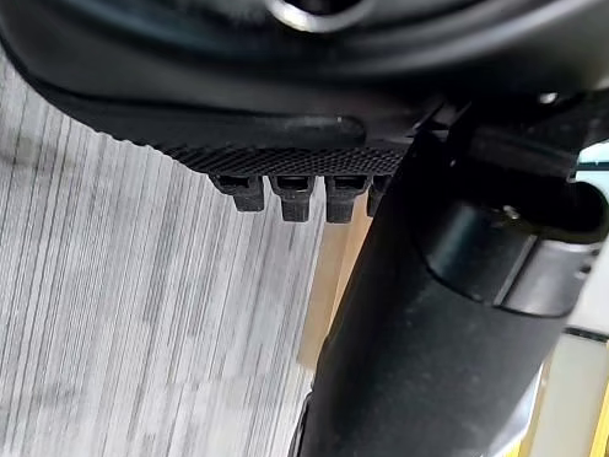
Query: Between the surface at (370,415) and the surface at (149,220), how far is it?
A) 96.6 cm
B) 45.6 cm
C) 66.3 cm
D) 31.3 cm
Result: C)
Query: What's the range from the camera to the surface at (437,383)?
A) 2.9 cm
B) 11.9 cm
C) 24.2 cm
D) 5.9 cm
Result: D)
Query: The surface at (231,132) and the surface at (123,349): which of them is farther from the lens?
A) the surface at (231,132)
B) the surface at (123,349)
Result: B)
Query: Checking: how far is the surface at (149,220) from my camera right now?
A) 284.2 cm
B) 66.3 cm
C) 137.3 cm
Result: B)
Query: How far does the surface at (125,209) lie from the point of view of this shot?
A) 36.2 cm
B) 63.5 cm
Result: B)
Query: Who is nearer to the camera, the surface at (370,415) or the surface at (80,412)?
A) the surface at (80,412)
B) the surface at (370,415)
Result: B)
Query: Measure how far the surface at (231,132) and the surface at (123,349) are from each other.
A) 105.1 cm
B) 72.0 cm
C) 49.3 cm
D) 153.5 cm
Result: B)
